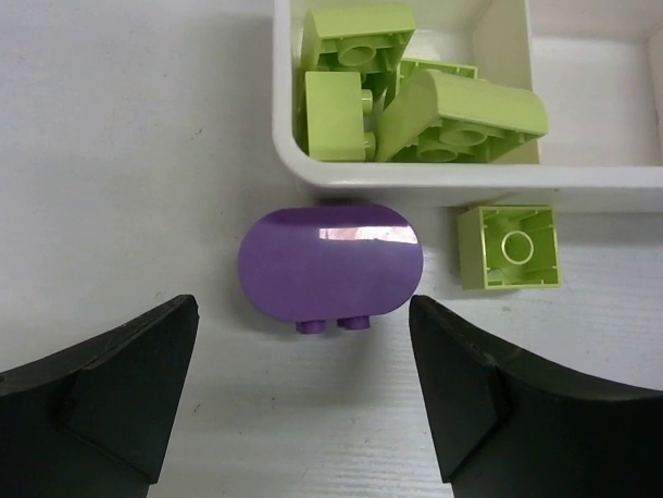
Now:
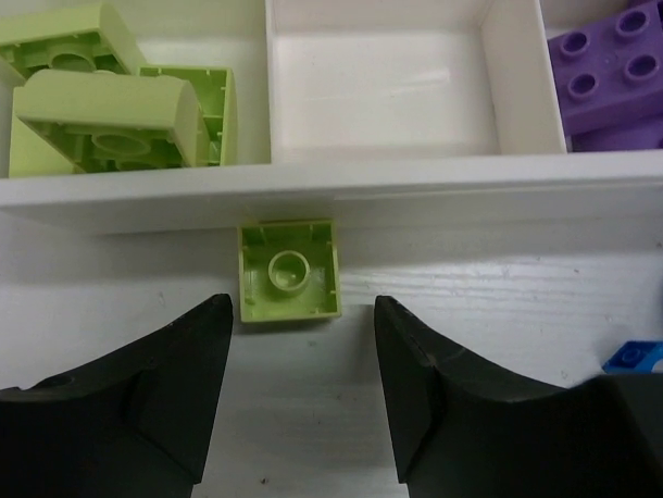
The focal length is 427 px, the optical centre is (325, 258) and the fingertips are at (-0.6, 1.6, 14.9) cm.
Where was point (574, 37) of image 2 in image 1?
out of view
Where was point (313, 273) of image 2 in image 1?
[535, 250]
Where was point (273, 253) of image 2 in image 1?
[505, 232]
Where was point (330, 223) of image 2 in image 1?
[551, 209]
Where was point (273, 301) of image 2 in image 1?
[504, 272]
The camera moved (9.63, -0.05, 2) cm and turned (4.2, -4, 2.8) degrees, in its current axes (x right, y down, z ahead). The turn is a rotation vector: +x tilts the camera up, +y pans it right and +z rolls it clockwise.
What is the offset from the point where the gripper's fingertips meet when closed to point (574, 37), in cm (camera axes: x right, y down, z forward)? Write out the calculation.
In image 1: out of view, so can't triangulate
Estimated depth ≈ 14.7 cm
Right of the camera ≈ 8.7 cm
Down from the camera ≈ -7.7 cm
From the fingertips = (right, down, depth) − fingertips = (8.7, -7.7, 14.7) − (-0.6, 1.6, 14.9) = (9.3, -9.3, -0.2) cm
Between the fingers? no
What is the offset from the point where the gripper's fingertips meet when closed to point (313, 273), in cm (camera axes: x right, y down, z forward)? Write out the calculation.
In image 1: (535, 250)
Lens distortion: small
Without the rotation = (535, 250) rotated by (-4.2, 4, -2.8) degrees = (574, 270)
Disparity in x = 574 − 313 = 261 px
Pixels from centre = 574 − 325 = 249 px
Depth = (focal length × move right − pixels from centre × move ahead) ÷ disparity = (427 × 9.63 − 249 × 2) ÷ 261 = (4112.01 − 498) ÷ 261 = 3614.01 ÷ 261 = 13.8 cm
Right of the camera = (x − centre x) × depth ÷ focal length = (313 − 325) × 13.8 ÷ 427 = -0.4 cm
Down from the camera = (y − centre y) × depth ÷ focal length = (273 − 258) × 13.8 ÷ 427 = 0.5 cm
From the fingertips = (right, down, depth) − fingertips = (-0.4, 0.5, 13.8) − (-0.6, 1.6, 14.9) = (0.2, -1.1, -1.1) cm
Between the fingers? maybe
